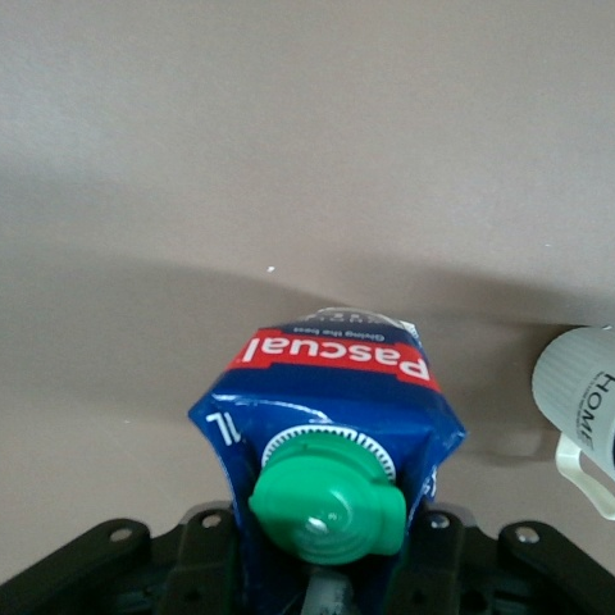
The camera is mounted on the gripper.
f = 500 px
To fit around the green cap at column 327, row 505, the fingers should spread 3.4 cm.
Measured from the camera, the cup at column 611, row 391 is 26.8 cm away.
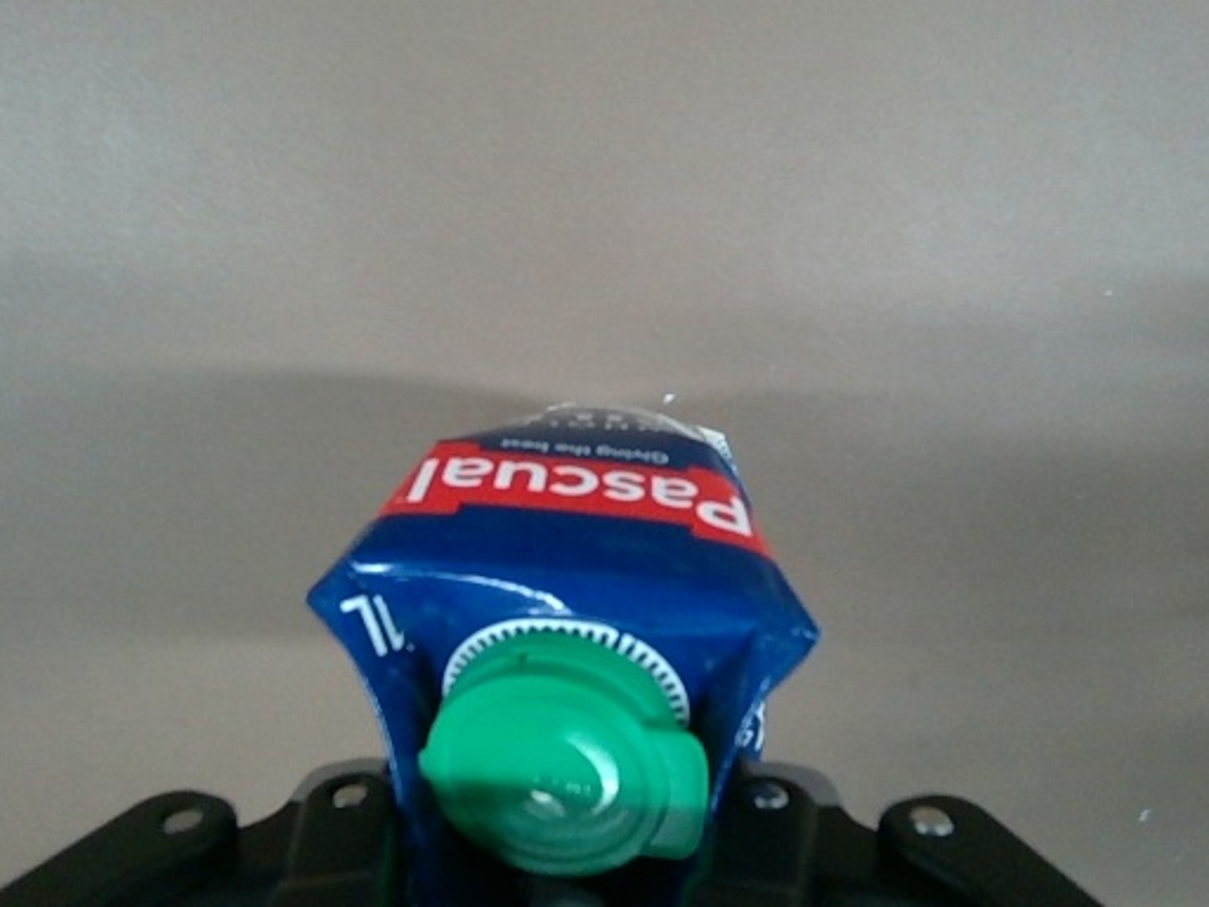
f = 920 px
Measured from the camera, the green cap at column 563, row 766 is 10.6 cm away.
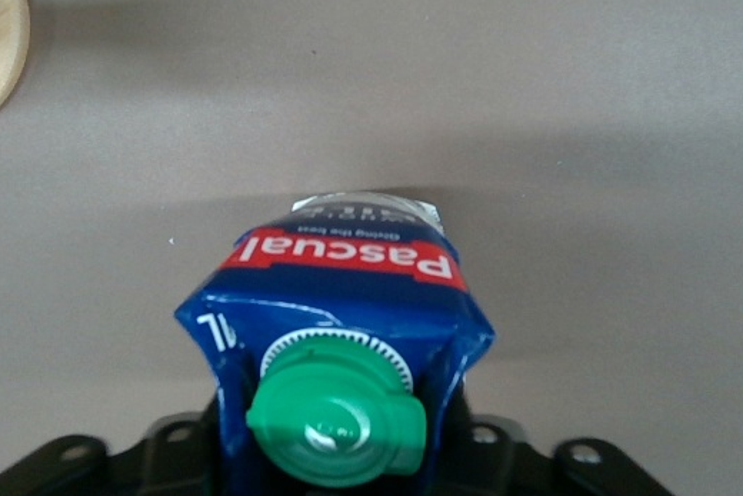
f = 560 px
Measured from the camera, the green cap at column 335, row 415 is 10.3 cm away.
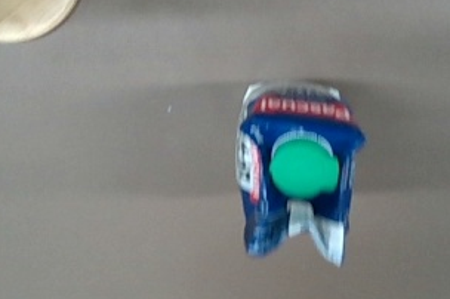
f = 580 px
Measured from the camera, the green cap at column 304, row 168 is 29.9 cm away.
